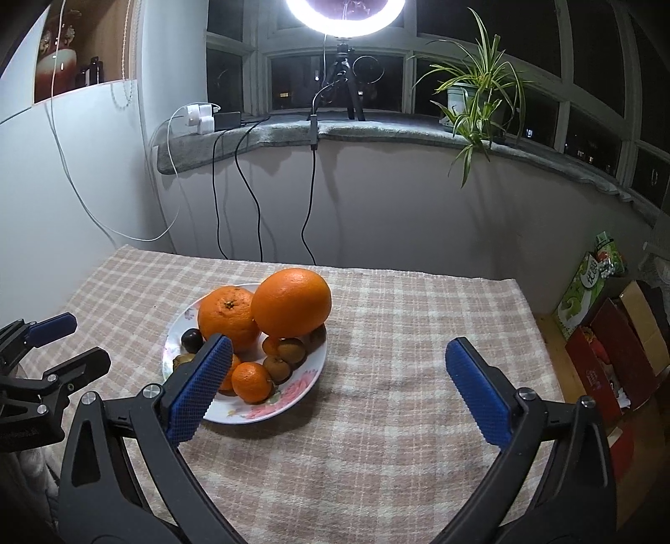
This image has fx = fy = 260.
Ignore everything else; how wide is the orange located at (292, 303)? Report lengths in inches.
2.9 inches.
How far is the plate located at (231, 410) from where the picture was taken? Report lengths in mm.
182 millimetres.
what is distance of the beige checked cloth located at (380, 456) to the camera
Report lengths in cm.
16.9 centimetres.
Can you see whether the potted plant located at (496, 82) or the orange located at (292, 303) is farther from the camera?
The potted plant.
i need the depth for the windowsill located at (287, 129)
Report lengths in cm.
43.3 centimetres.
